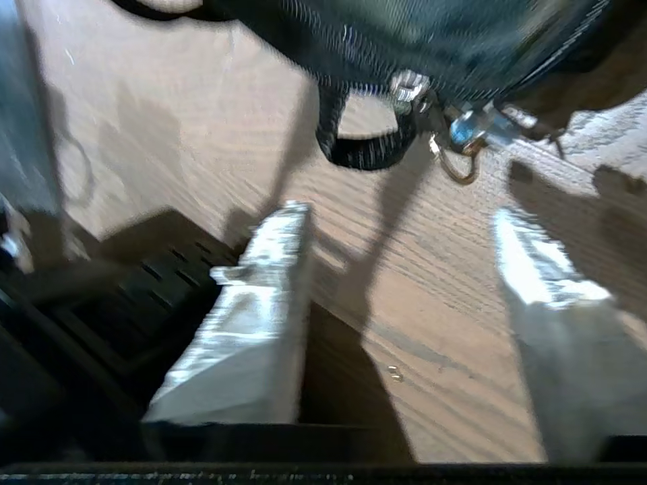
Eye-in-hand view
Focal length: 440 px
depth of the spot at pixel column 131, row 120
[cm] Number only. Answer: 47.3
Report the point-to-point distance between the spot at pixel column 156, row 167 and the spot at pixel column 478, row 358. [cm] Number only. Answer: 37.0
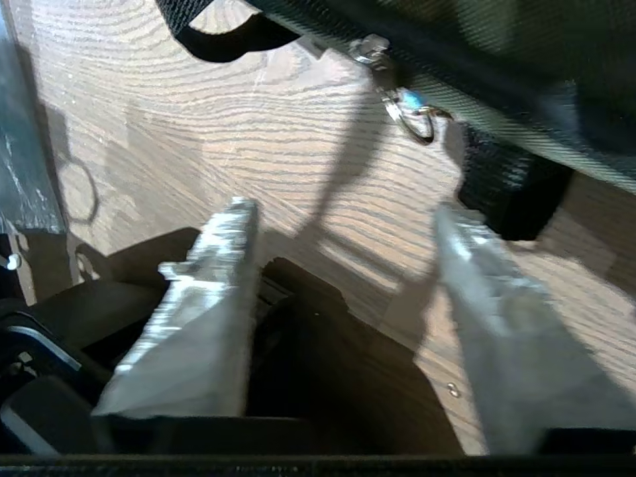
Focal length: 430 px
depth of the spot at pixel column 328, row 23
[cm] Number only. Answer: 13.0
Report the point-to-point distance between the spot at pixel column 448, row 389 and the spot at pixel column 142, row 222. [cm] Number only. Answer: 36.0
